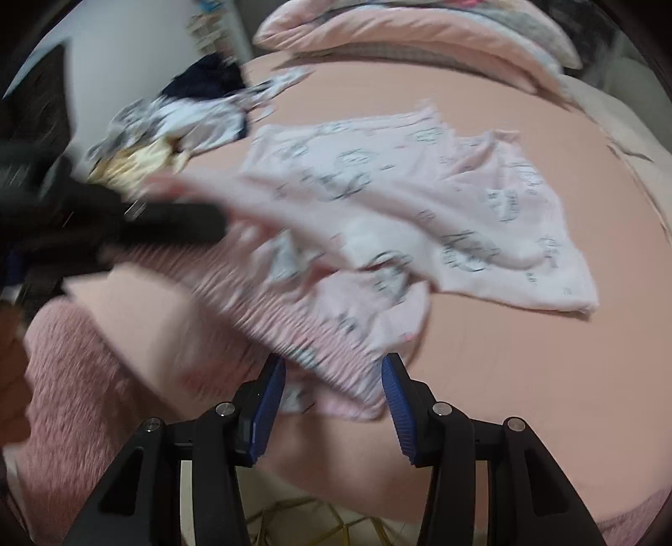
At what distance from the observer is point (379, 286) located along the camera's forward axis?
0.175 m

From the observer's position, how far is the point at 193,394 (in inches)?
7.13

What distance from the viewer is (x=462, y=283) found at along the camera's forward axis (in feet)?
0.589

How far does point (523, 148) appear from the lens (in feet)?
0.845

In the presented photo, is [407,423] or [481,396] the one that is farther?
[481,396]

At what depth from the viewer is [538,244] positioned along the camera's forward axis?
17.6 cm

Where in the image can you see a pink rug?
[72, 399]

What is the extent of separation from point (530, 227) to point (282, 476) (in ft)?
0.933

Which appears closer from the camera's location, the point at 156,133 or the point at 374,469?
the point at 374,469

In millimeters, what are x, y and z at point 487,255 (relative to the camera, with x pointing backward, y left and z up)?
(-181, -119, 26)

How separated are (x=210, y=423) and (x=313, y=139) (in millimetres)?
350

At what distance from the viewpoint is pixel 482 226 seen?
189mm

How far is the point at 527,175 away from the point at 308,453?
34.6 centimetres

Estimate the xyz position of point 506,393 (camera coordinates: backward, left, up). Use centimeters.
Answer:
(-14.0, -11.5, -7.1)

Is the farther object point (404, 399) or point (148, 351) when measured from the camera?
point (148, 351)

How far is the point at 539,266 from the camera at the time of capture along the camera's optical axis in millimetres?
170

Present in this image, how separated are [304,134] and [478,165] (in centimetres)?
24.0

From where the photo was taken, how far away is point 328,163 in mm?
270
